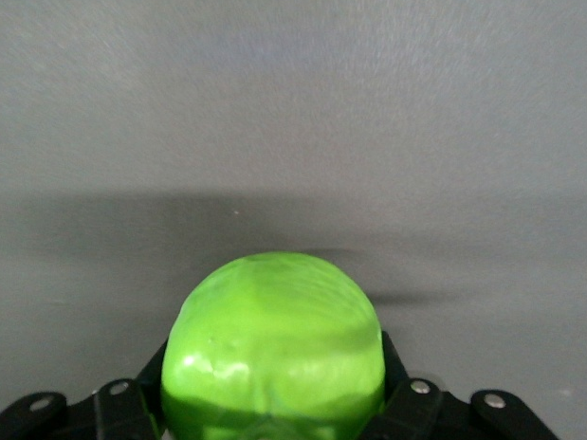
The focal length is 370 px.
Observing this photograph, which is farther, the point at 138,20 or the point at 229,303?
the point at 138,20

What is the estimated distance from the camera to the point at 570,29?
0.144 metres

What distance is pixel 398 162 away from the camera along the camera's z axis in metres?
0.157

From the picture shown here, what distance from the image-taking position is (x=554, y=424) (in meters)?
0.187

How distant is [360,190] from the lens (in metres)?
0.160

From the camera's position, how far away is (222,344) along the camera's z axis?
110mm

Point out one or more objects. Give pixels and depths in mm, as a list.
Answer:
- apple (272, 347): 109 mm

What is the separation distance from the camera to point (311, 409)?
0.347 ft

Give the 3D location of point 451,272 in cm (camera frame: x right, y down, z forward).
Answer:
(7.3, 2.4, 16.8)

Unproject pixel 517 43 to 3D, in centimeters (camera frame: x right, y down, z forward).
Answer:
(9.0, -7.1, 14.5)

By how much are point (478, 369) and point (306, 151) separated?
0.137 m

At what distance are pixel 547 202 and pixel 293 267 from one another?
11.7 cm

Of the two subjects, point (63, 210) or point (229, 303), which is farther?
point (63, 210)

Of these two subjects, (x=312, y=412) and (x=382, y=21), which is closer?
(x=312, y=412)

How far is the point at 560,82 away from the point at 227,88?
5.39 inches

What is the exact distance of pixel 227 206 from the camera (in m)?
0.162

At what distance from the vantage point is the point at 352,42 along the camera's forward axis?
146mm
